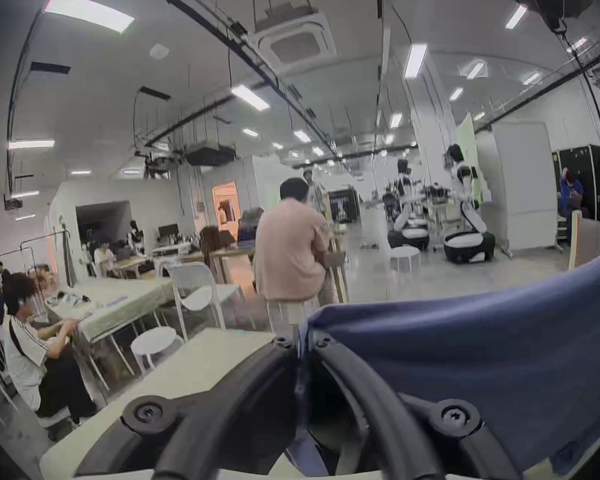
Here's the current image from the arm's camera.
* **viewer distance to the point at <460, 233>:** 2.37 m
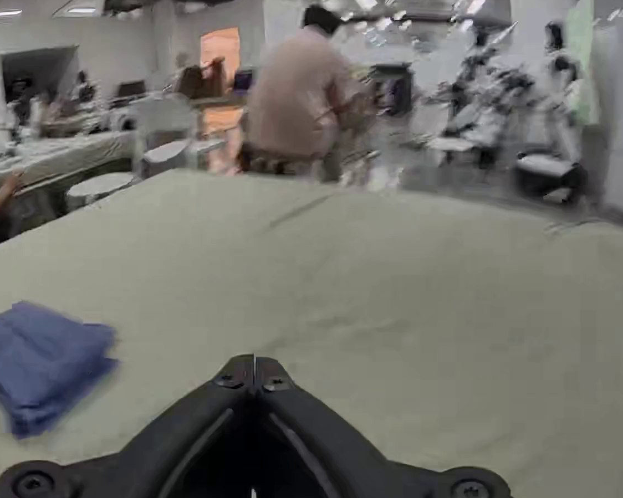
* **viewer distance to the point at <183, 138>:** 1.65 m
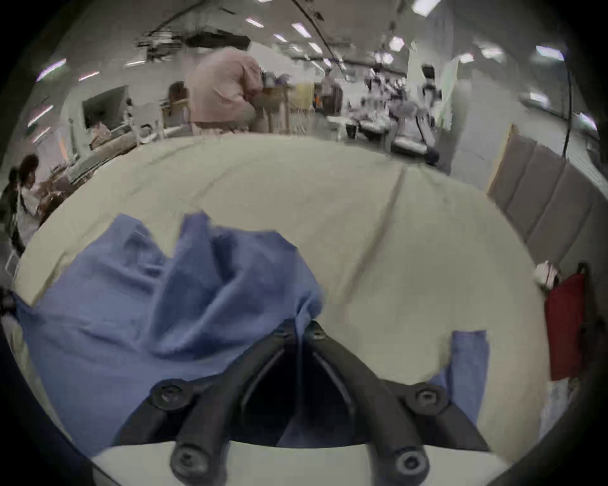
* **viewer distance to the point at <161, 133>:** 0.99 m
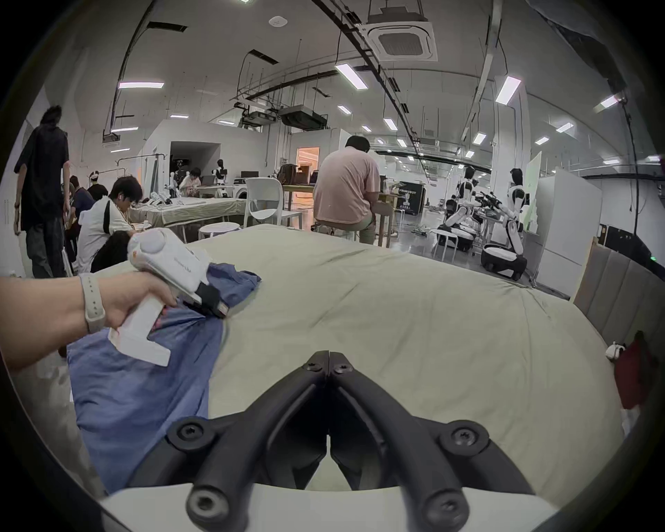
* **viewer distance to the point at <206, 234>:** 1.16 m
